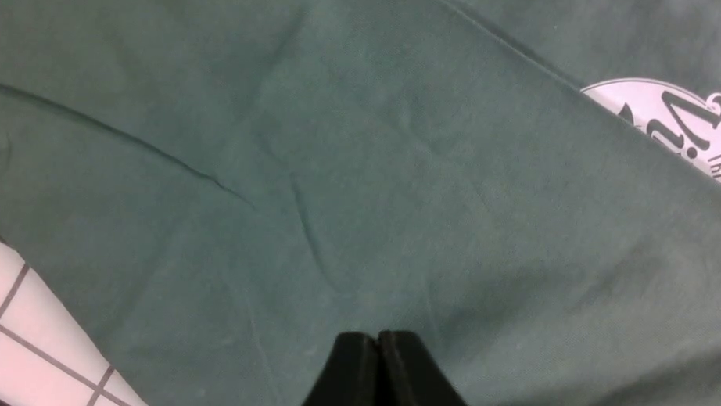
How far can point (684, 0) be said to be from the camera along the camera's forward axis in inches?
10.16

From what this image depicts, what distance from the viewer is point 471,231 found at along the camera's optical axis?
0.265 metres

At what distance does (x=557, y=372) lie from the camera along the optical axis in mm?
268

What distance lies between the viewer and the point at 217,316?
10.68 inches

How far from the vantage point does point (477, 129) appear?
26.3 cm

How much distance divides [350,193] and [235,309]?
0.205 ft

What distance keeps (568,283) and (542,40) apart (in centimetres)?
9.0

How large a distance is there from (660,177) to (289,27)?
14.7cm

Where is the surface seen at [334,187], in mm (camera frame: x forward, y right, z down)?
(266, -10, -6)

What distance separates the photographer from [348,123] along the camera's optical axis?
0.866 ft

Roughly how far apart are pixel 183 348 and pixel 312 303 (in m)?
0.053

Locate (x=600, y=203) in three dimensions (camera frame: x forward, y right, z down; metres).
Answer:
(0.263, 0.089, 0.000)

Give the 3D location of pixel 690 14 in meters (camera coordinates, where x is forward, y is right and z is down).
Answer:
(0.258, 0.119, -0.068)

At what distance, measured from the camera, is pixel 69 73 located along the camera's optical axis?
26.7 cm

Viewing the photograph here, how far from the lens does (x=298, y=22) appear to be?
0.262m

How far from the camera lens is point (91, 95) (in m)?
0.267

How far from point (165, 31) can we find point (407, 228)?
116 millimetres

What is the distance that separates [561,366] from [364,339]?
17.8 cm
